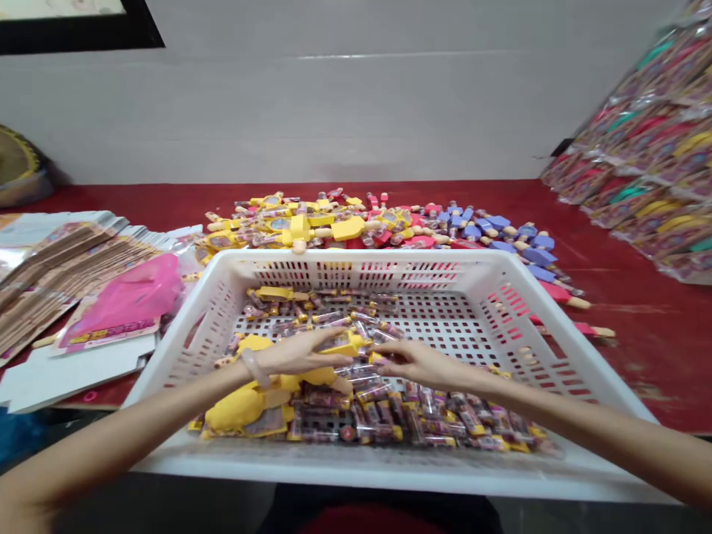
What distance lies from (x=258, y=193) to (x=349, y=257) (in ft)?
2.70

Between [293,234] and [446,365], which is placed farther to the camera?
[293,234]

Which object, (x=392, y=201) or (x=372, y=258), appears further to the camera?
(x=392, y=201)

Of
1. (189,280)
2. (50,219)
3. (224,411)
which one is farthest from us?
(50,219)

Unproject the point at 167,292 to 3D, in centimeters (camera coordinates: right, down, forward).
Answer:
(-47.0, 8.3, 51.8)

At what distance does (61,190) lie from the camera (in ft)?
3.27

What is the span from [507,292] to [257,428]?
54.2 cm

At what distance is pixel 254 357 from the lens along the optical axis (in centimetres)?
27.1

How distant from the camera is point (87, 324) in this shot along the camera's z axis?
1.512ft

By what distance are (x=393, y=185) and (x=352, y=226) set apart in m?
0.67

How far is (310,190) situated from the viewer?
1.03 metres

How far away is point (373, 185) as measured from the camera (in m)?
1.09

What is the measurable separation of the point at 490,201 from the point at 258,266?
100.1cm

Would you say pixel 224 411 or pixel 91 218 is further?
pixel 91 218

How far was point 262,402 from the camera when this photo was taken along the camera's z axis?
33.0 centimetres

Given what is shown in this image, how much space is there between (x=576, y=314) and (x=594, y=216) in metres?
0.58

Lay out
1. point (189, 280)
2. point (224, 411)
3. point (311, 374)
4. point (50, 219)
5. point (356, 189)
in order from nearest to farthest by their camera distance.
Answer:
point (224, 411) → point (311, 374) → point (189, 280) → point (50, 219) → point (356, 189)

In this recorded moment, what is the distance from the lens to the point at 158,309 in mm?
499

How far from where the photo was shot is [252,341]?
0.45m

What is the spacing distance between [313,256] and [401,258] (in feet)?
0.60

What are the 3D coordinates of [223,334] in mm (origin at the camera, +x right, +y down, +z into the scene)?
(-283, 190, 460)

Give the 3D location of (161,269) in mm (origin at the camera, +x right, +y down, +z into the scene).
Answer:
(-477, 7, 506)

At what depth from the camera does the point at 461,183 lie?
1122mm
